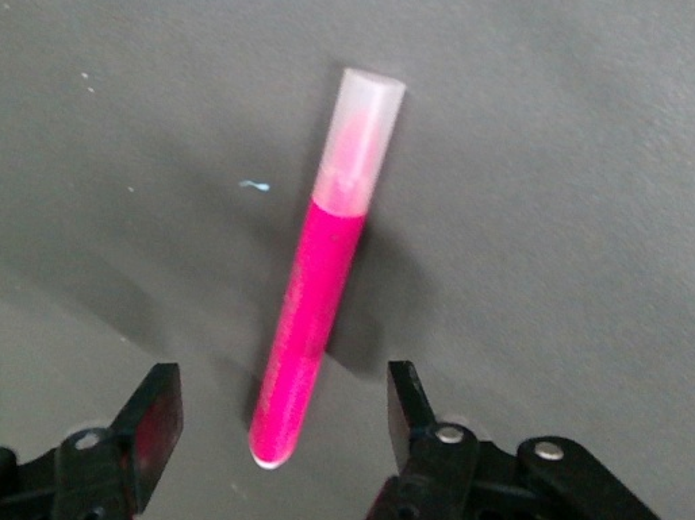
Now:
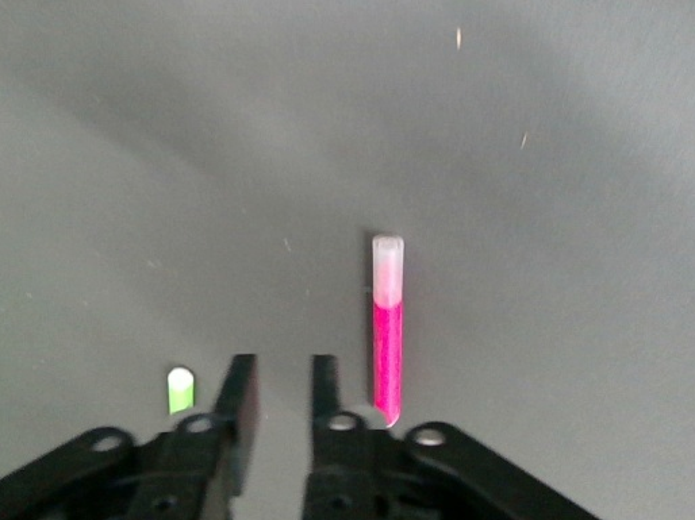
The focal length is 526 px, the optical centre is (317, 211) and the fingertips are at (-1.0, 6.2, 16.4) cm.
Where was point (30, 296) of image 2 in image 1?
out of view
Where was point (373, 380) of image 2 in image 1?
[262, 373]
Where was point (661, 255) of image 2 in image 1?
out of view
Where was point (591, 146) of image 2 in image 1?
out of view
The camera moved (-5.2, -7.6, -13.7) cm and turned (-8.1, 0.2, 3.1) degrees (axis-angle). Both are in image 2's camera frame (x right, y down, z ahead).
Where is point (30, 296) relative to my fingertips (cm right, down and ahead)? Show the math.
Match in image 1: out of view, so can't triangulate
Depth by eye ~ 32.4 cm
Right of the camera ~ -17.9 cm
Down from the camera ~ 5.3 cm
Offset = (right, down, depth) - fingertips = (-17.9, 5.3, 32.4) - (-1.0, 6.2, 16.4) = (-16.9, -0.9, 16.0) cm
Would the fingertips close on that exact spot? no
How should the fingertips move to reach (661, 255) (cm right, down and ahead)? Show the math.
Match in image 1: out of view, so can't triangulate
Depth by eye ~ 24.4 cm
Right of the camera ~ 16.2 cm
Down from the camera ~ 2.1 cm
Offset = (right, down, depth) - fingertips = (16.2, 2.1, 24.4) - (-1.0, 6.2, 16.4) = (17.2, -4.1, 8.0) cm
Would the fingertips close on that exact spot? no
